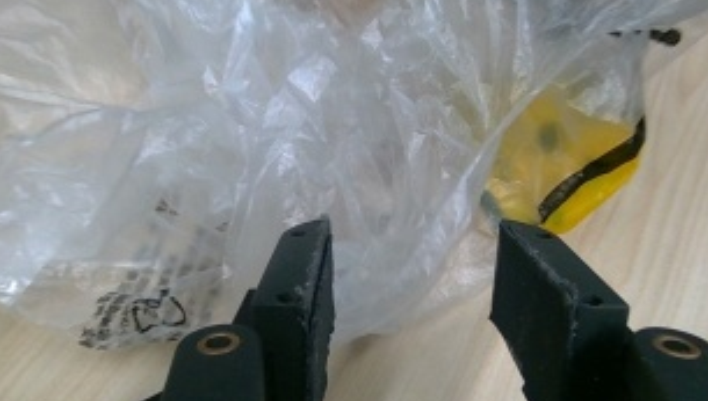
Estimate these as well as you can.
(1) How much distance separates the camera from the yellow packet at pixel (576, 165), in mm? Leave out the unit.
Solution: 161
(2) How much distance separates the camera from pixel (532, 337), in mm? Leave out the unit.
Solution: 84
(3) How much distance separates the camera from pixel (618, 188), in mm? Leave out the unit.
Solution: 185
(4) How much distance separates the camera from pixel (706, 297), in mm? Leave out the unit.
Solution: 164
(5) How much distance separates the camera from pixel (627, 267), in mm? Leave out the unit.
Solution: 168
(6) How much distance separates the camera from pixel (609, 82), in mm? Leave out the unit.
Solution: 162
